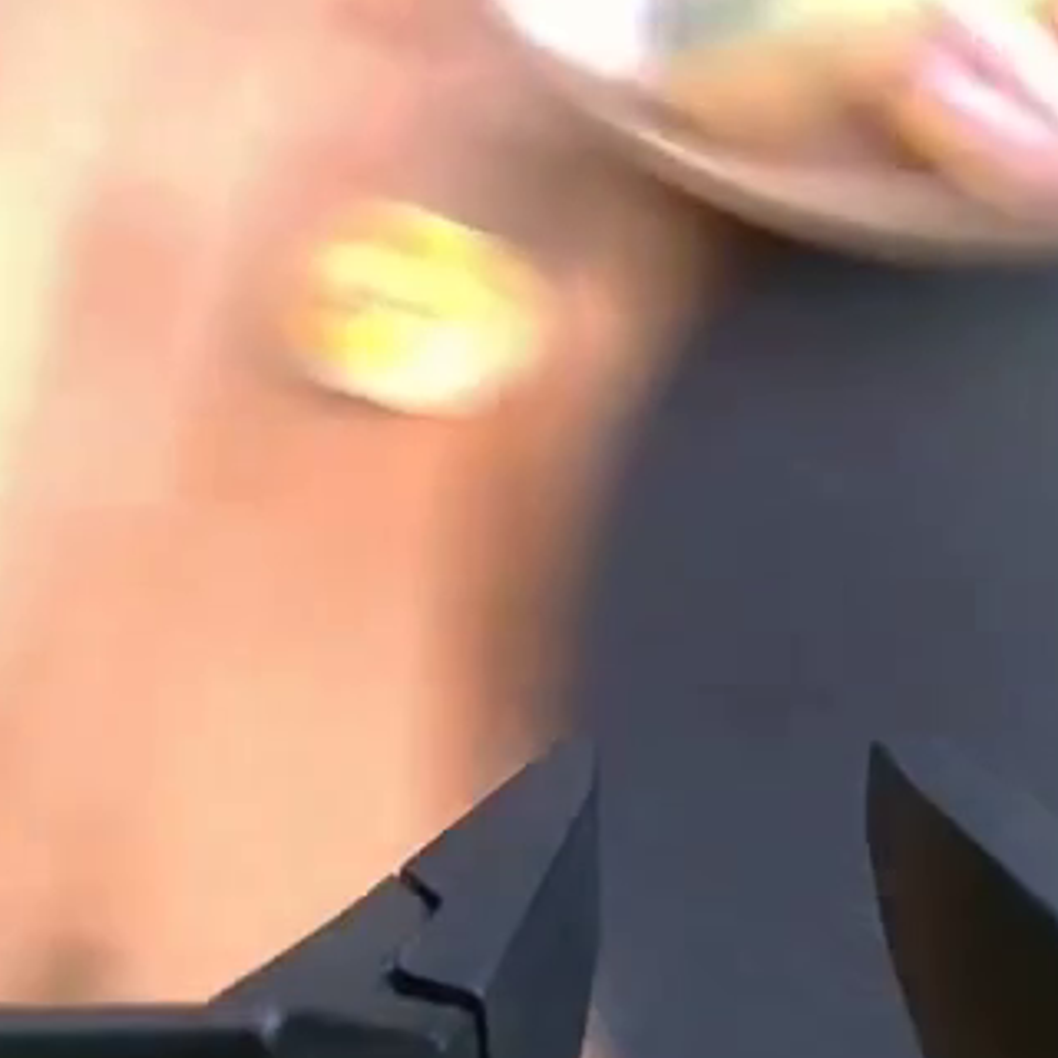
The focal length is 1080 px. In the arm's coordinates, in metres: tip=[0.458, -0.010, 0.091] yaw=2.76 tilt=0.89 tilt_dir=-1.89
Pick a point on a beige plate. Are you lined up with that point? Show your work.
Beige plate: at (884, 213)
Spot straight below the gripper: (753, 957)
Gap right in the picture ~ 0.036 m
Gap up in the picture ~ 0.152 m
Picture right, in the arm's axes = (cos(yaw), sin(yaw)) = (cos(2.76), sin(2.76)) = (-0.928, 0.372)
Picture up, in the arm's axes = (-sin(yaw), cos(yaw)) = (-0.372, -0.928)
Move = gap right * picture right + gap up * picture up = 0.036 * (-0.928, 0.372) + 0.152 * (-0.372, -0.928) = (-0.090, -0.128) m
Goal = tip + move = (0.458, -0.010) + (-0.090, -0.128) = (0.368, -0.138) m
Distance to move = sqrt((-0.090)**2 + (-0.128)**2) = 0.156 m
Lined up (within 0.02 m)? 0.156 >= 0.02, so no
